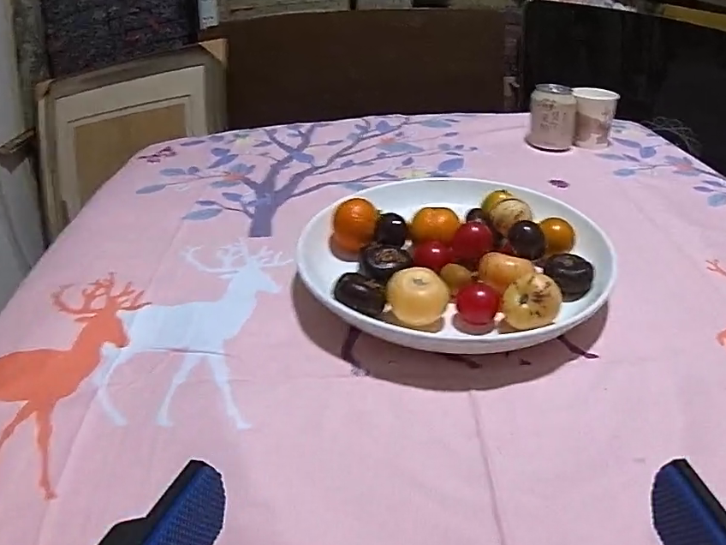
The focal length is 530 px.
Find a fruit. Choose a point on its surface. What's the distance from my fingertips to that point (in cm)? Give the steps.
Where the fingertips would meet: pixel (435, 457), depth ≈ 13.1 cm
Fruit: pixel (418, 295), depth ≈ 35.8 cm
Forward = object depth − fingertip depth = 35.8 − 13.1 = 22.7 cm
Right of the fingertips ≈ -1.2 cm
Down from the fingertips ≈ -5.2 cm
Distance = √(forward² + right² + down²) = √(22.7² + (-1.2)² + (-5.2)²) = 23.3 cm
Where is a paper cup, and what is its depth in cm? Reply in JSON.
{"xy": [594, 101], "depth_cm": 69.5}
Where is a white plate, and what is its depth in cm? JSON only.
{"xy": [594, 241], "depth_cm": 44.0}
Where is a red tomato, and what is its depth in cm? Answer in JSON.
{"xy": [475, 302], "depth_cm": 36.4}
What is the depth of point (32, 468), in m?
0.243
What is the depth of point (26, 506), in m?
0.222
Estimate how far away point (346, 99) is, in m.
1.431
